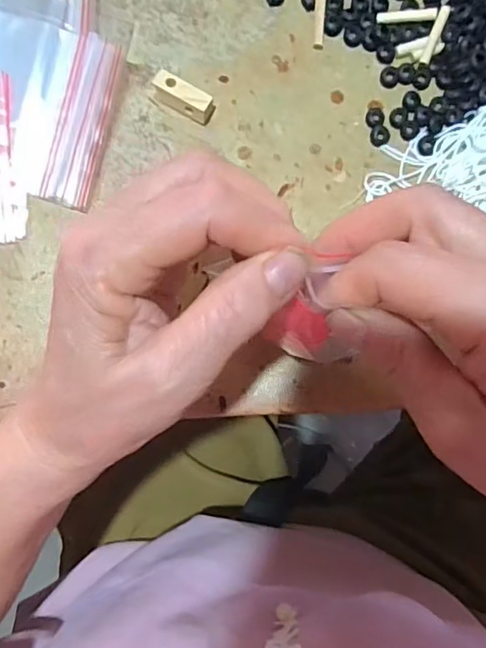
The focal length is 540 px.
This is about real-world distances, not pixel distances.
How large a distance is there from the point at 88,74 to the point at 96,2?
0.043m

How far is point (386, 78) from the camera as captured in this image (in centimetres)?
29.8

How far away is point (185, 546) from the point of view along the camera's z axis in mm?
328

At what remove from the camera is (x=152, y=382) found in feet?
0.569

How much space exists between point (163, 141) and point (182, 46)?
0.051 m

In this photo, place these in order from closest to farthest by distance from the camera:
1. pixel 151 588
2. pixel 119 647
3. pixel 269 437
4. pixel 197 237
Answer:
pixel 197 237 → pixel 119 647 → pixel 151 588 → pixel 269 437

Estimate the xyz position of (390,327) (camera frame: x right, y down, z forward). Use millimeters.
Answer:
(50, 1, 181)

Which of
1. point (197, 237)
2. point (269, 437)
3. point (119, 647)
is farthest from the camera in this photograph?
point (269, 437)

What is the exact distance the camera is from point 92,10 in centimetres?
29.7

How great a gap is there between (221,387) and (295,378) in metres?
0.039

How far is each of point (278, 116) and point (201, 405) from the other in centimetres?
15.8

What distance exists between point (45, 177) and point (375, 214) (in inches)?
7.19

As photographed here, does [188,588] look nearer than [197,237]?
No

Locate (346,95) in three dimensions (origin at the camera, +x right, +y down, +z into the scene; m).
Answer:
(0.056, -0.120, 0.299)

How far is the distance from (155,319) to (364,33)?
0.689 ft

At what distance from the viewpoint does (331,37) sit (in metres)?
0.300

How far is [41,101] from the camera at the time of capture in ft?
0.950

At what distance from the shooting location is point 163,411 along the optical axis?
178 mm

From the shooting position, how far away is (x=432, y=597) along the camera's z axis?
338 millimetres

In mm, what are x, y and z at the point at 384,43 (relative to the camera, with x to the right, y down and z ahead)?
(75, -147, 299)

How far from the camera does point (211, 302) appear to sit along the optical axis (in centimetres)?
17.1

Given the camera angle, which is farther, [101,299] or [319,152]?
[319,152]

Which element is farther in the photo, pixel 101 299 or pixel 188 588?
pixel 188 588
